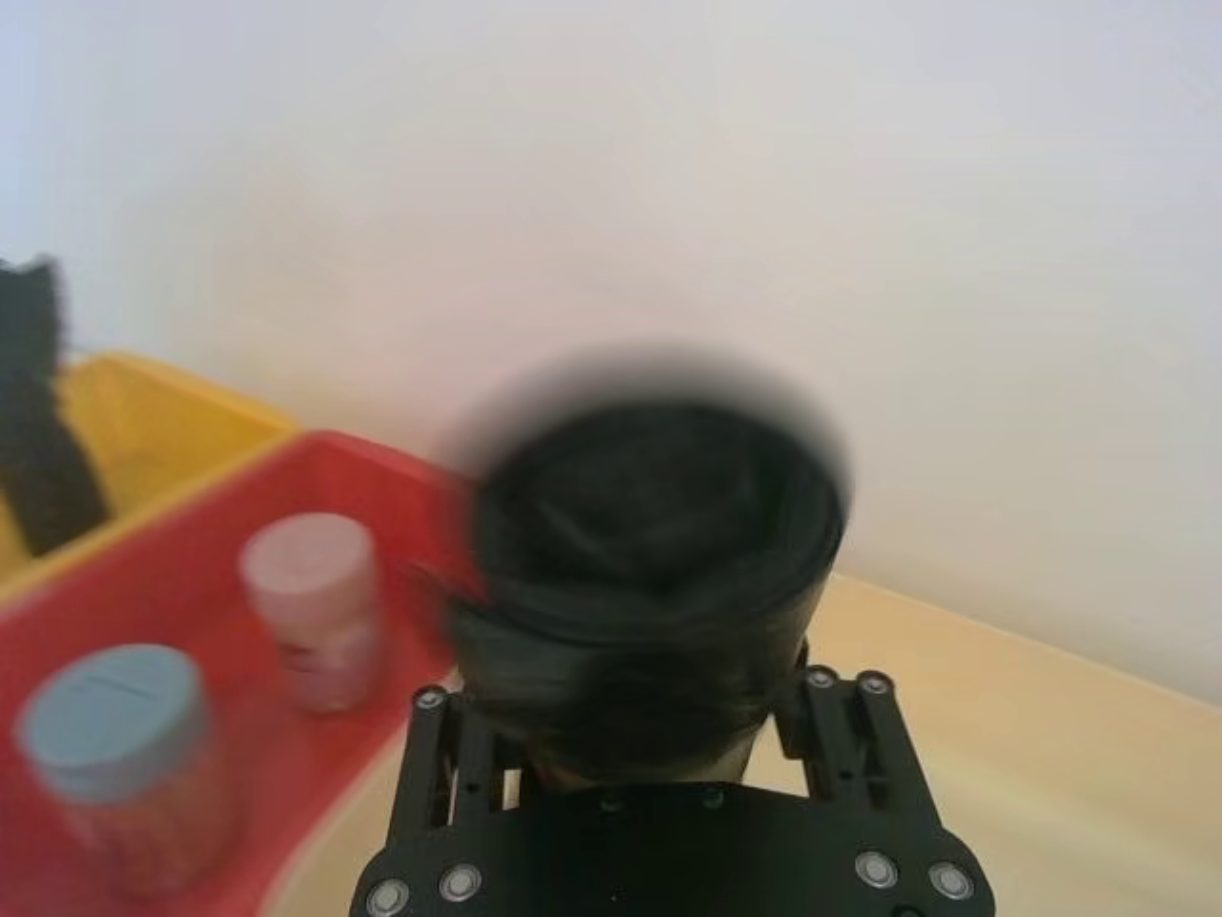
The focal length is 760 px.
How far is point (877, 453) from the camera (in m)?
0.338
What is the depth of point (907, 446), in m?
0.330
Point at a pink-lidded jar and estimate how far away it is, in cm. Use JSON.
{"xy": [312, 564], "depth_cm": 30.9}
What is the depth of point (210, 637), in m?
0.376
